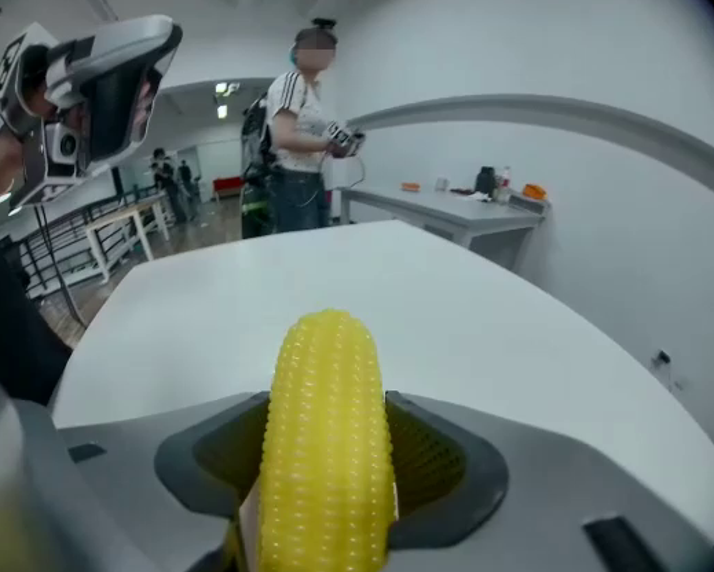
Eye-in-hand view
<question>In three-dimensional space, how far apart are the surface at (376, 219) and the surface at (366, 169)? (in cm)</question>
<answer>67.1 centimeters</answer>
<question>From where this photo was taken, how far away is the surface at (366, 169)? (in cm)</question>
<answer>254.9 centimeters</answer>
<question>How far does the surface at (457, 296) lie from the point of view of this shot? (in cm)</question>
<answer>25.4 centimeters</answer>
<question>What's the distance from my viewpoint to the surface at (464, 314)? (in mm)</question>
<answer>225 millimeters</answer>
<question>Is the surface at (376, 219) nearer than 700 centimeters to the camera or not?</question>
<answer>yes</answer>
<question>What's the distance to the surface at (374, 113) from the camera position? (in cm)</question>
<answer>196.0 centimeters</answer>
